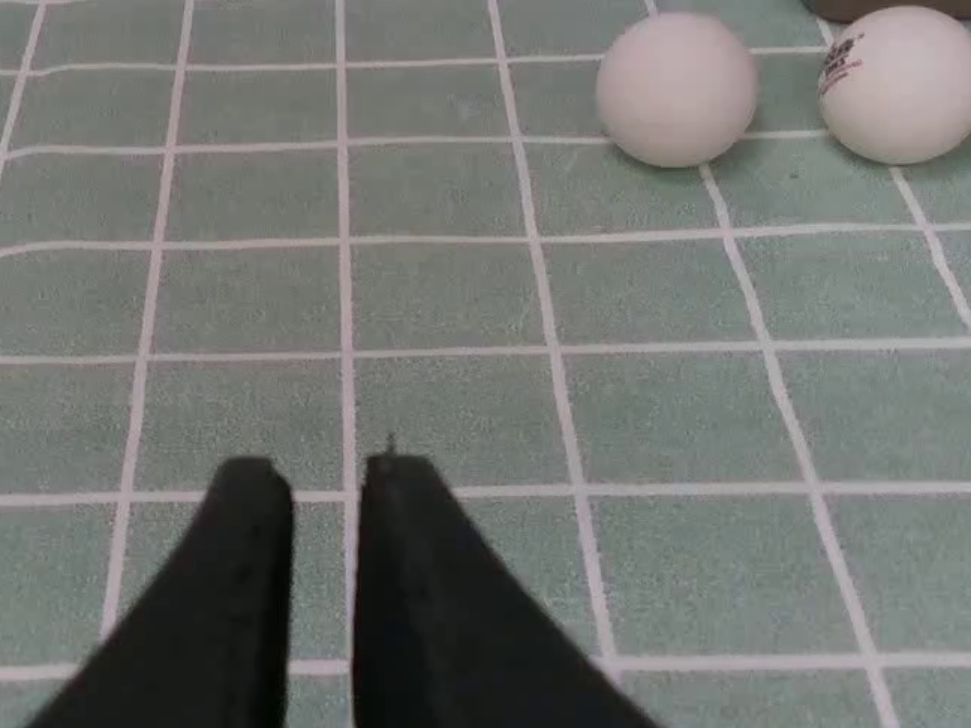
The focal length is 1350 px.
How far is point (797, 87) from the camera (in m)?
0.383
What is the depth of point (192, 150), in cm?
37.4
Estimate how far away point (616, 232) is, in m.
0.342
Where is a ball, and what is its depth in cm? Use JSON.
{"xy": [679, 65], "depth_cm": 34.0}
